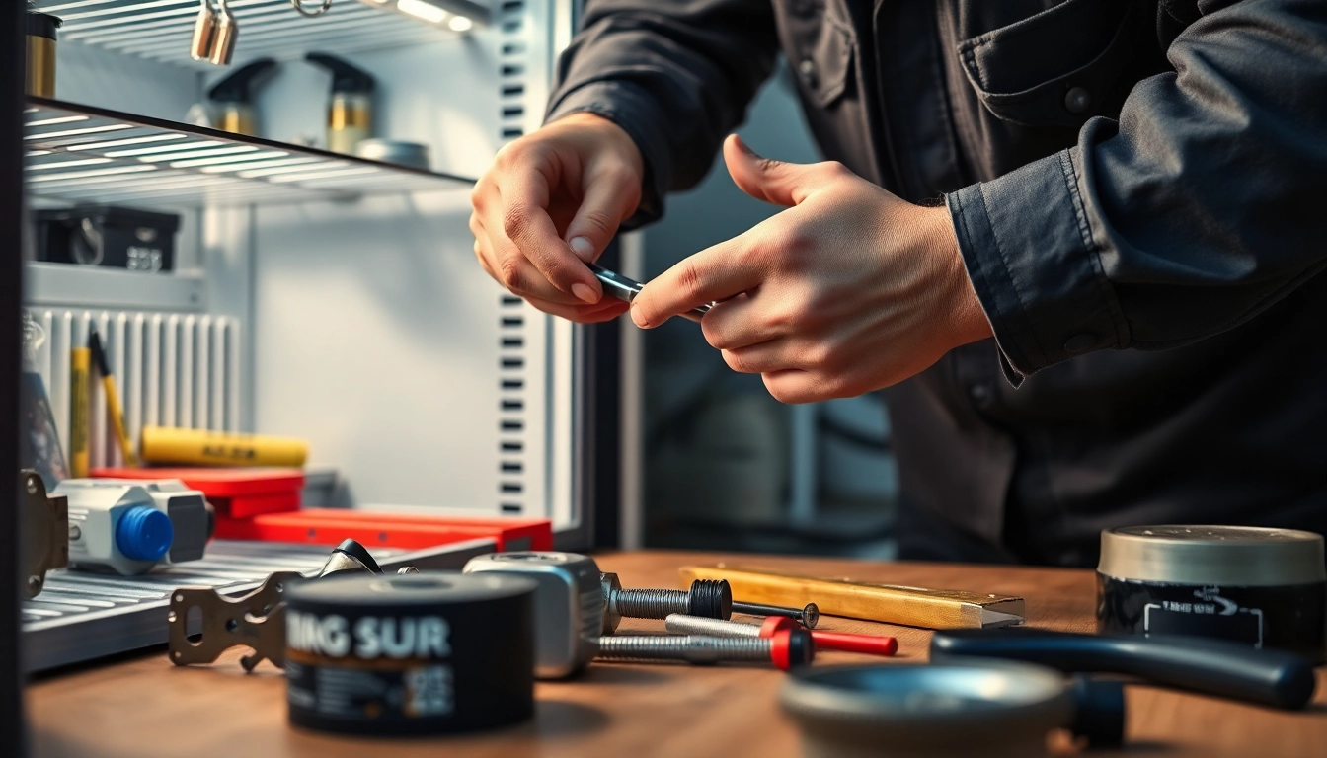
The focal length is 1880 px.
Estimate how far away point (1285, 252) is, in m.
0.93
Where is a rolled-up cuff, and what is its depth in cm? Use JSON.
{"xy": [1037, 267], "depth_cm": 92.2}
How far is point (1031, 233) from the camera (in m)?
0.92
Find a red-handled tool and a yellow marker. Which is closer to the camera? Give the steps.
Red-handled tool: pixel (780, 627), depth ≈ 87.7 cm
Yellow marker: pixel (220, 447), depth ≈ 132.1 cm
Compare the depths: 87.7 < 132.1
Answer: red-handled tool
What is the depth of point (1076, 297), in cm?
92.8
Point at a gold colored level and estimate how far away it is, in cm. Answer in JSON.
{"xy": [867, 597], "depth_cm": 97.8}
